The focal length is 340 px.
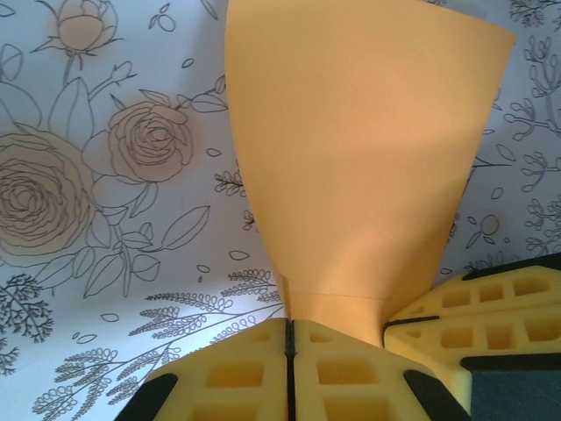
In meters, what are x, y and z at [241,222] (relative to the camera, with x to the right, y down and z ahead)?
(-0.015, 0.004, 0.121)

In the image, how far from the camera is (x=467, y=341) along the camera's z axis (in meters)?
0.109

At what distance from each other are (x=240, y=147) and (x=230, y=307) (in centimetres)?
5.7

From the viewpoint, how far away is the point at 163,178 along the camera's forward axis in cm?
11.4

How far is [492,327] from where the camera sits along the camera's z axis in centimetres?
10.5

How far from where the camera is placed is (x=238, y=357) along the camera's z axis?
0.069 m

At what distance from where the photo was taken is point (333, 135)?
121mm

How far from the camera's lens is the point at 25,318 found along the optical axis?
0.358 ft

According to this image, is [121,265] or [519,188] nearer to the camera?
[121,265]

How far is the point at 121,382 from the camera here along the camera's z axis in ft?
0.387

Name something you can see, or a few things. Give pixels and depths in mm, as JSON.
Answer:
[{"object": "paper", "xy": [368, 158], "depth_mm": 125}]

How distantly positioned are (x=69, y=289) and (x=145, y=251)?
2.7 centimetres

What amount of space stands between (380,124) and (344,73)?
0.074 feet

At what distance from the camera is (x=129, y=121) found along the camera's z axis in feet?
0.360

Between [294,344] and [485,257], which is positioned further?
[485,257]

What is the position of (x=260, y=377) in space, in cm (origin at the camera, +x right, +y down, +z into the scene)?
(-0.5, 3.4, 6.9)

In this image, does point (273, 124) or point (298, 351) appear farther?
point (273, 124)

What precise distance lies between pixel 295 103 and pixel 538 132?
0.110 meters
